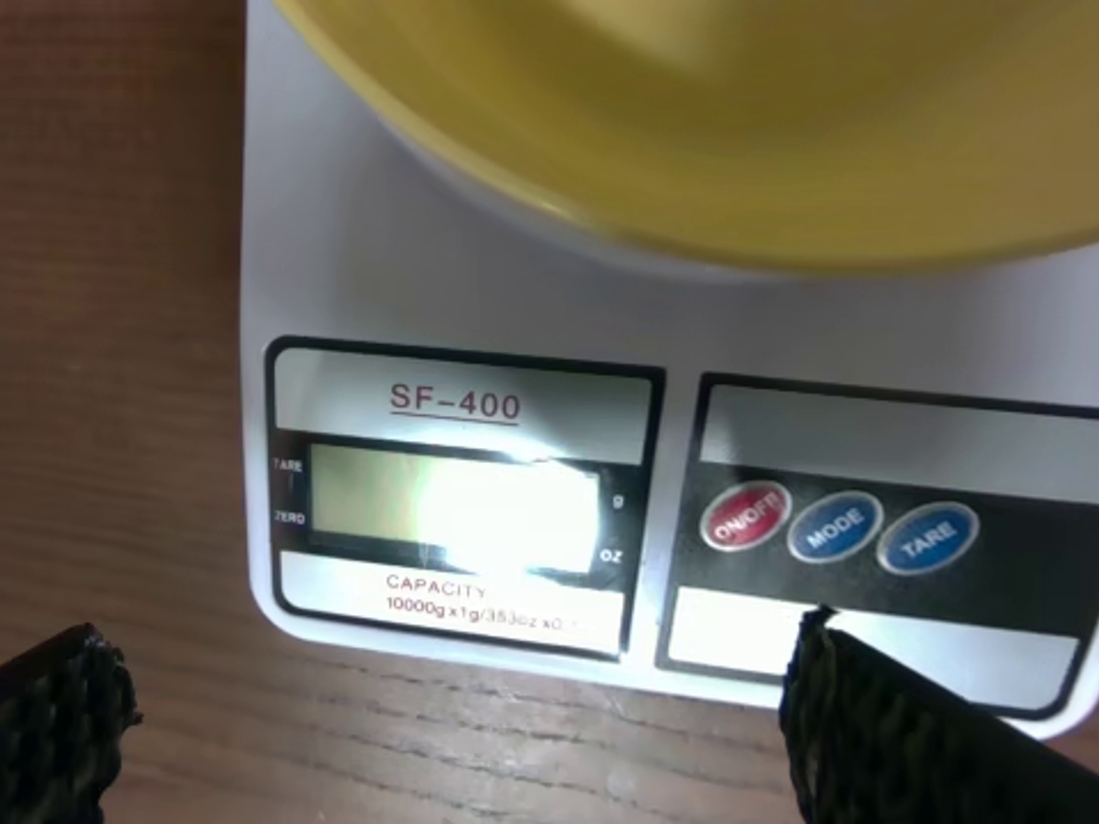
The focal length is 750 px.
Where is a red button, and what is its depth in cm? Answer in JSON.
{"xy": [749, 511], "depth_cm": 12.5}
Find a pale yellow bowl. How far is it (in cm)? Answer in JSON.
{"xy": [841, 136], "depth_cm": 9.0}
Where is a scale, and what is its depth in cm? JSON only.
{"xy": [596, 458], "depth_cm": 12.6}
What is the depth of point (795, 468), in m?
0.12
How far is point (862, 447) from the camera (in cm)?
11.9
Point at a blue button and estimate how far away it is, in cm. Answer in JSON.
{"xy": [834, 527], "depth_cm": 12.3}
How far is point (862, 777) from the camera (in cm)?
8.0
